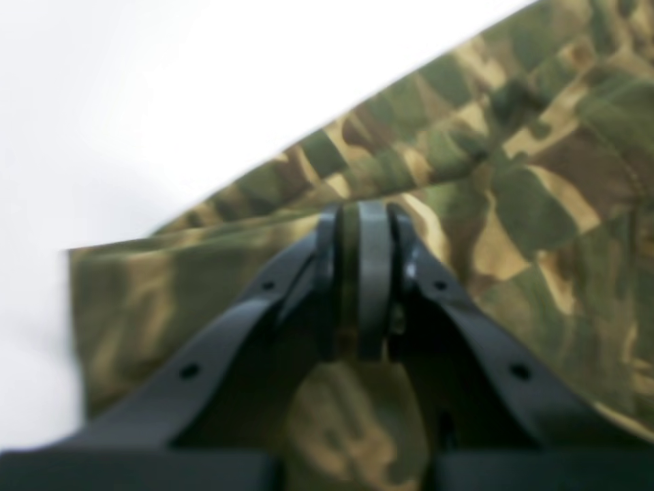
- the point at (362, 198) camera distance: 167 mm
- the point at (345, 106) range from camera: 192 mm
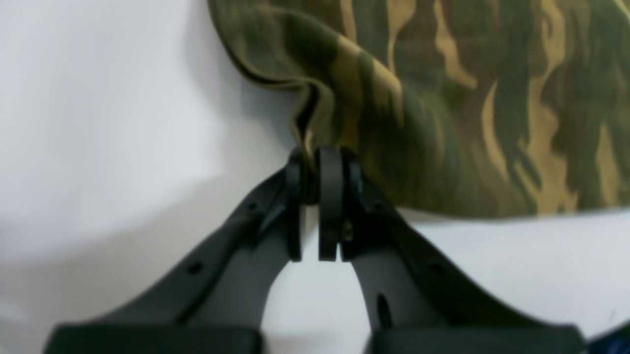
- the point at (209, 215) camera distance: 121 mm
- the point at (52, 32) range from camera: 121 mm
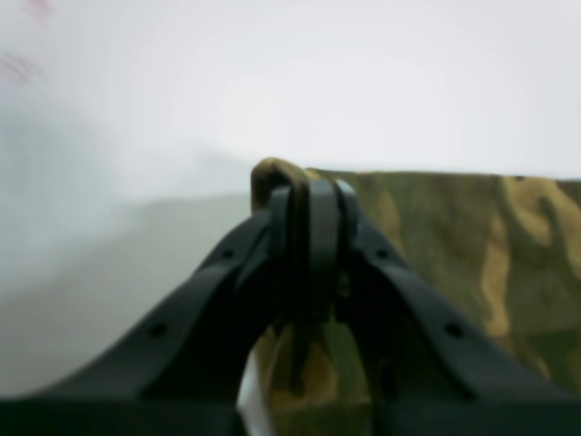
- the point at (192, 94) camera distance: 185 mm
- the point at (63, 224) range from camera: 187 mm
